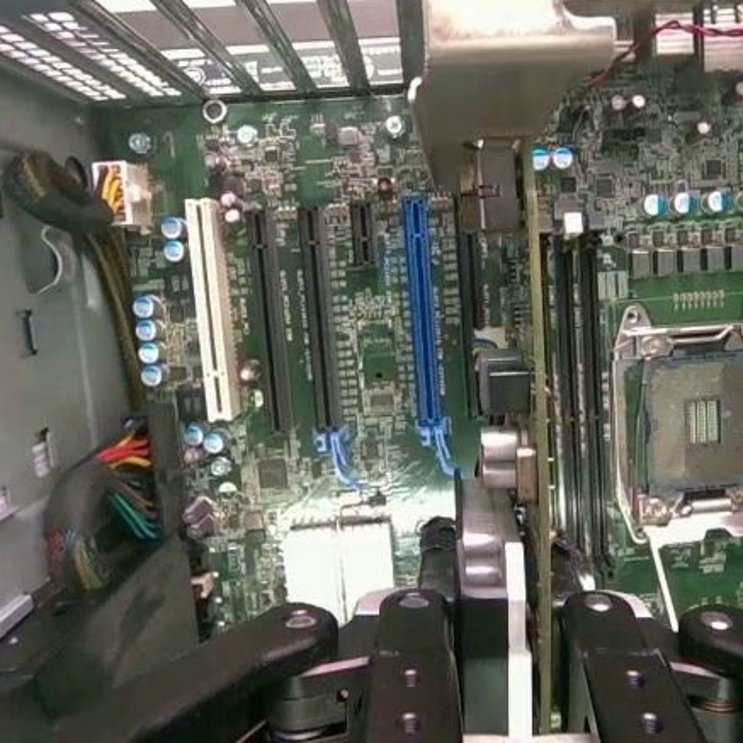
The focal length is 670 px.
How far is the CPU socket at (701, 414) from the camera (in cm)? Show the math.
Physical size ≈ 7.9 cm
Endpoints: (696, 325), (707, 510)
Size in the image = √((707 − 696)² + (510 − 325)²) = 185 px
Depth = focal length × physical size ÷ size in the image = 670 × 7.9 ÷ 185 = 28.6 cm
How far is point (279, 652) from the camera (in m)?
0.090
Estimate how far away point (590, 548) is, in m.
0.284
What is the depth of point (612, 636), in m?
0.094
